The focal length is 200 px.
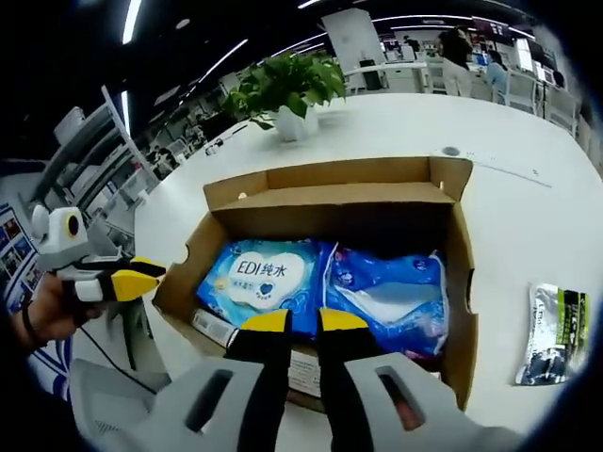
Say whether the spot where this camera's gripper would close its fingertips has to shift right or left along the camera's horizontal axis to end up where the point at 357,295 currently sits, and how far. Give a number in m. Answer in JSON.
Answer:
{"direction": "right", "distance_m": 0.033}

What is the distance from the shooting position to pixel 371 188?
0.753 ft

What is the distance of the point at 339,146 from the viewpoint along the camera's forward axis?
17.92 inches

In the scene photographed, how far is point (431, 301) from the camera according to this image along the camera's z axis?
0.368 ft

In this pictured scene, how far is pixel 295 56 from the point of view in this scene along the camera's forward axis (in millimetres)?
394

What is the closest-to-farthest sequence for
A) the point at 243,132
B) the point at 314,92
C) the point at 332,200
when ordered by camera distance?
1. the point at 332,200
2. the point at 314,92
3. the point at 243,132

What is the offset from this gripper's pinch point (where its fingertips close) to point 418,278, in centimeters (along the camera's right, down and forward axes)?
(7.8, -1.2, 0.2)

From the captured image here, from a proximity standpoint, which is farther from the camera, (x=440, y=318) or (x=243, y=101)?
(x=243, y=101)

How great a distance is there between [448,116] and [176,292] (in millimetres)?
744

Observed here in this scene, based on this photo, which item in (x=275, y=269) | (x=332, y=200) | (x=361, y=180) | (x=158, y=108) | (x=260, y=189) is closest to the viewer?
(x=332, y=200)

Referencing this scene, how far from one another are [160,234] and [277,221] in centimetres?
50.8

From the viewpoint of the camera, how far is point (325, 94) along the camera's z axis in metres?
0.489

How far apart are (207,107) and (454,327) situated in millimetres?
6630

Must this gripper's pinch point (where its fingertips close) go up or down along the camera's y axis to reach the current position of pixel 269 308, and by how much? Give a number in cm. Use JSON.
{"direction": "down", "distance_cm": 3.1}

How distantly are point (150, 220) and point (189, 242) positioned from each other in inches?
26.69

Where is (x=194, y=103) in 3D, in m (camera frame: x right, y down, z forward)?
(-3.265, -3.616, 4.564)

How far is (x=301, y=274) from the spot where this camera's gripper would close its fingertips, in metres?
0.071

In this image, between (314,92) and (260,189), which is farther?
(314,92)

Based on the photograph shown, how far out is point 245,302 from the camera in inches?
7.89

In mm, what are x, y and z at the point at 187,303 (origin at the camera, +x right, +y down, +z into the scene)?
(-149, 105, 209)

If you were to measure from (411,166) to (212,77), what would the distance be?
21.712ft

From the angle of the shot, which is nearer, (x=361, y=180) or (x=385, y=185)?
(x=385, y=185)

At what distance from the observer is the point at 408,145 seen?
0.359 m

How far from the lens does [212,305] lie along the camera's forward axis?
0.213 m

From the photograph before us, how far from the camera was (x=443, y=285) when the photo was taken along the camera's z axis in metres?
0.115

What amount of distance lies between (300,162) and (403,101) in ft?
1.731

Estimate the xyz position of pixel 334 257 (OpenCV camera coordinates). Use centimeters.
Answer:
(3.1, 3.5, 19.3)
